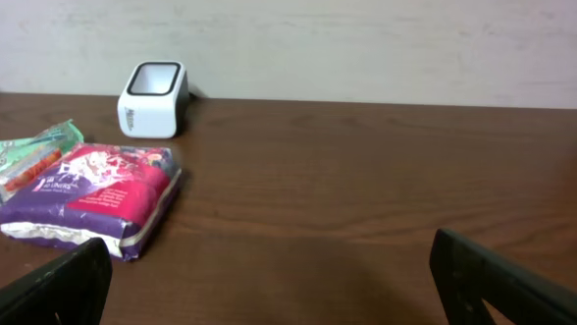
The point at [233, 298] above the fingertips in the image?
No.

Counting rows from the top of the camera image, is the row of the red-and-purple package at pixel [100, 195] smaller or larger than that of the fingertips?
Smaller.

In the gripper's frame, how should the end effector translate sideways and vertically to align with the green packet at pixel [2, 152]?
Left 331 mm, down 100 mm.

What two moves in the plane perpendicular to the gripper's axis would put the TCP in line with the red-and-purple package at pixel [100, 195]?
Left 150 mm, down 89 mm.

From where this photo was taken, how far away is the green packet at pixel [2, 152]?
396 mm.

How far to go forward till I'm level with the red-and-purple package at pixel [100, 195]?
171 mm.

